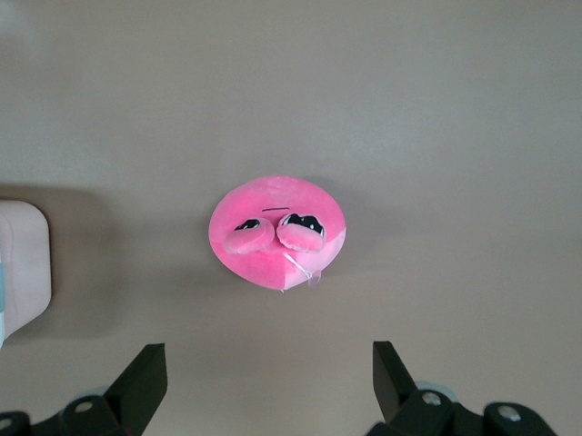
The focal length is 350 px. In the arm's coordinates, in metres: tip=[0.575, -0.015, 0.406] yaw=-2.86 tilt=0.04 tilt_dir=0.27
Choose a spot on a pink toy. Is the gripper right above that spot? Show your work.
Pink toy: at (277, 227)
Spot straight below the gripper: (290, 249)
Offset right in the image ≈ -0.014 m
Offset up in the image ≈ 0.022 m
Image right, in the arm's axes = (cos(yaw), sin(yaw)) = (cos(-2.86), sin(-2.86)) = (-0.961, -0.278)
Image up, in the arm's axes = (-sin(yaw), cos(yaw)) = (0.278, -0.961)
Move = offset right × image right + offset up × image up = -0.014 × (-0.961, -0.278) + 0.022 × (0.278, -0.961) = (0.020, -0.017) m
New position = tip + move = (0.575, -0.015) + (0.020, -0.017) = (0.595, -0.032) m
Distance to move = √(0.020² + (-0.017)²) = 0.026 m
Lined up (within 0.02 m)? 0.026 ≥ 0.02, so no
